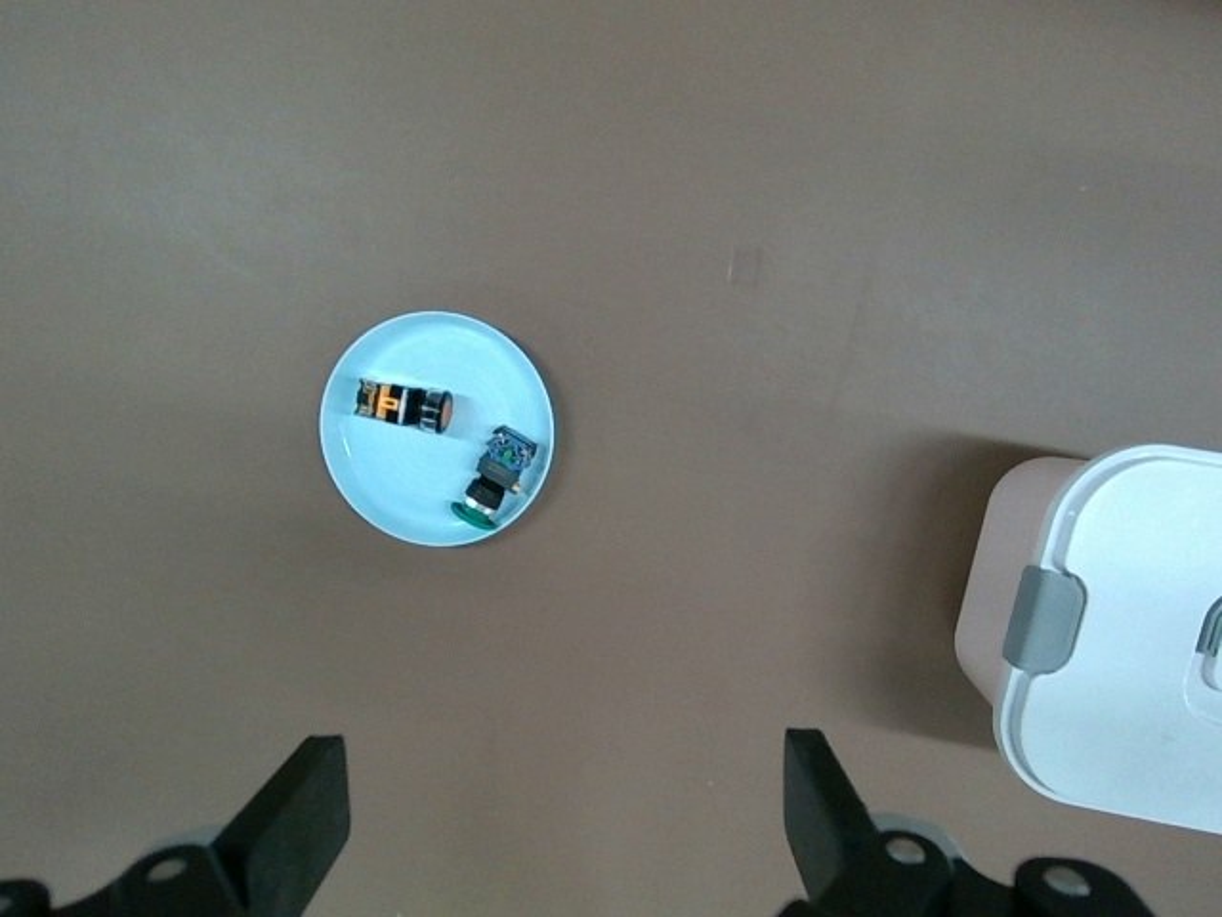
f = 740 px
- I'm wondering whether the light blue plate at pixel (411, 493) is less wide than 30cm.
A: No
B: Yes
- B
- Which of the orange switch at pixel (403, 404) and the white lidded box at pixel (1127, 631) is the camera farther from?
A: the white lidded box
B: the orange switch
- B
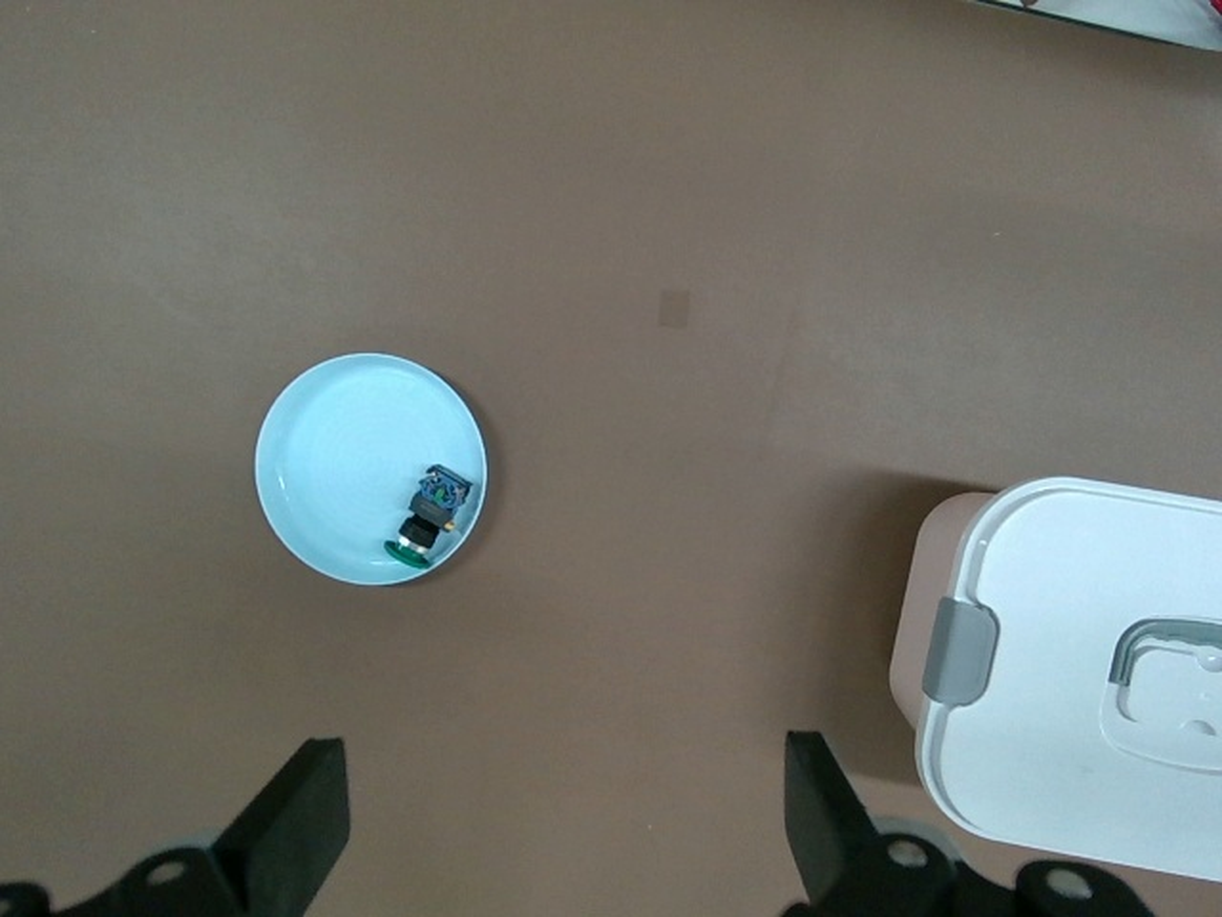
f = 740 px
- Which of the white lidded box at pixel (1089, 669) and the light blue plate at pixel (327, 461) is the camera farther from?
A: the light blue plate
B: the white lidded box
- A
